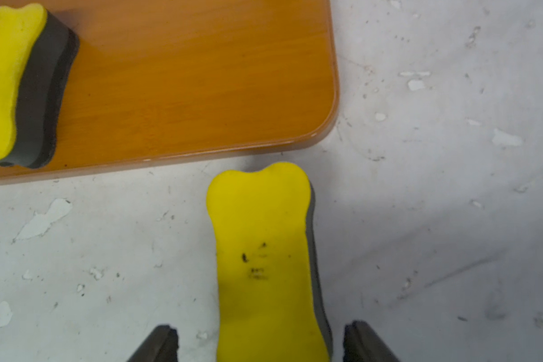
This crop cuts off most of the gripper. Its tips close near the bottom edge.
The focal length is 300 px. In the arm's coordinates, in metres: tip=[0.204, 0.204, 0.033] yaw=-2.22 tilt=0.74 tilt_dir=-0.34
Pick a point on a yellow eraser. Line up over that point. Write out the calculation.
Yellow eraser: pixel (265, 277)
Going straight down, the gripper lands at: (262, 337)
Gap right in the image ≈ 0.002 m
Gap up in the image ≈ 0.018 m
Image right, in the arm's axes = (cos(yaw), sin(yaw)) = (cos(-2.22), sin(-2.22)) = (-0.605, -0.797)
Image up, in the arm's axes = (-sin(yaw), cos(yaw)) = (0.797, -0.605)
Move = gap right * image right + gap up * image up = 0.002 * (-0.605, -0.797) + 0.018 * (0.797, -0.605) = (0.013, -0.012) m
New position = tip + move = (0.204, 0.204) + (0.013, -0.012) = (0.217, 0.192) m
Length of the move = sqrt(0.013^2 + (-0.012)^2) = 0.018 m
Already lined up (within 0.02 m)? 0.018 < 0.02, so yes
